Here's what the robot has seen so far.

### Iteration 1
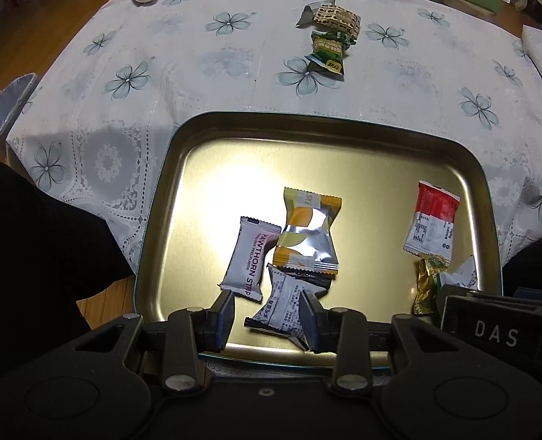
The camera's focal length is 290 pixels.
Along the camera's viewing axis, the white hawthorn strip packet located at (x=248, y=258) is twenty-three centimetres out.
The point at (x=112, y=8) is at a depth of forty-five centimetres.

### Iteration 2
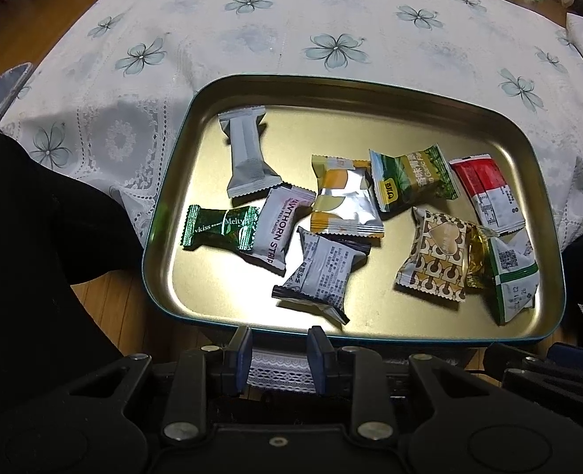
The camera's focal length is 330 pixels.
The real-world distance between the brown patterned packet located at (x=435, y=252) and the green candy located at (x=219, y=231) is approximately fifteen centimetres.
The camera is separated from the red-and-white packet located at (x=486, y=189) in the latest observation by twenty-four centimetres.
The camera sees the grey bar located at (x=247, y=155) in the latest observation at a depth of twenty-four centimetres.
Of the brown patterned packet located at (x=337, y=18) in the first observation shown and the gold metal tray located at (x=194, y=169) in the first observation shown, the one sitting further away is the brown patterned packet.
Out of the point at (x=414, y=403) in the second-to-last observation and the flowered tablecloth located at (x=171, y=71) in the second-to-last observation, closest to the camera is the point at (x=414, y=403) in the second-to-last observation.
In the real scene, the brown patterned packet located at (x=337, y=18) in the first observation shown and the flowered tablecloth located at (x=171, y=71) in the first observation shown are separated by twenty-five centimetres, point to point.
